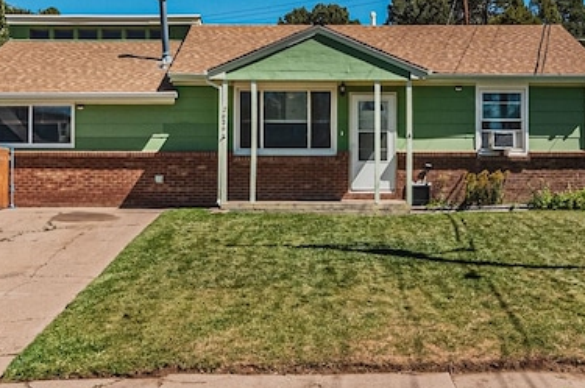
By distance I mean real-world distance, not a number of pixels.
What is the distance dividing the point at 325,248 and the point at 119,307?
11.6ft

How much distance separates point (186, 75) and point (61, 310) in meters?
8.22

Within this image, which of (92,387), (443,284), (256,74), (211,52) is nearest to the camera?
(92,387)

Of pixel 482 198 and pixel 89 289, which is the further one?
pixel 482 198

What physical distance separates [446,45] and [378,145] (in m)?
4.59

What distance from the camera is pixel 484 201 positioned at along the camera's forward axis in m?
15.0

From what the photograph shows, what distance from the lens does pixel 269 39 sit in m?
18.2

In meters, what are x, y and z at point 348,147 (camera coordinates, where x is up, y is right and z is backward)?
(1.06, 1.26, -15.41)

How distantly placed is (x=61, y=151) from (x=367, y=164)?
22.6 feet

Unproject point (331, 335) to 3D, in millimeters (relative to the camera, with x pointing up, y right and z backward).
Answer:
(-1368, 378, -6759)

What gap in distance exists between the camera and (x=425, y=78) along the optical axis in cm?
1461

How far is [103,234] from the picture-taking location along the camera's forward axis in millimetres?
11890

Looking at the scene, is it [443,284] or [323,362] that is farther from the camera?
[443,284]

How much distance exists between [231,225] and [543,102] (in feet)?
26.4

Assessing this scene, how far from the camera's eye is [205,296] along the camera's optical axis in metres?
8.03

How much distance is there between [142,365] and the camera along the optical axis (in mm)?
6183

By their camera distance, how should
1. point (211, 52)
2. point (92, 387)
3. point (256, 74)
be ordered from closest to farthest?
point (92, 387) < point (256, 74) < point (211, 52)

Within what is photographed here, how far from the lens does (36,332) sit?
7.19 meters

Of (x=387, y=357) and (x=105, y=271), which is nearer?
(x=387, y=357)

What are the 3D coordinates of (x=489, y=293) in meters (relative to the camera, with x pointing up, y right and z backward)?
(-1.12, 2.23, -7.88)

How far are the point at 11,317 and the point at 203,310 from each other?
7.04ft

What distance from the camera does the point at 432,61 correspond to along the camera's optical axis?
1626 centimetres

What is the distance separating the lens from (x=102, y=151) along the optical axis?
15.5 meters
